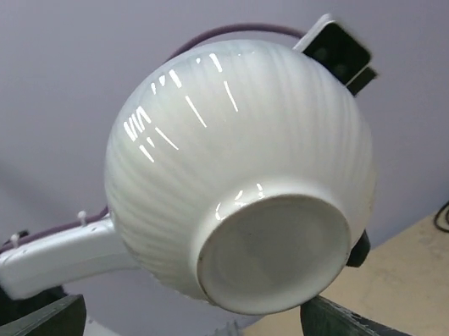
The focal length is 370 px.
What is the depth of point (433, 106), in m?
0.67
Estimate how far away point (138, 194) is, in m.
0.13
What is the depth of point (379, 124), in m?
0.68
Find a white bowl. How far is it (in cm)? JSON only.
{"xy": [240, 175], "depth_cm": 11.3}
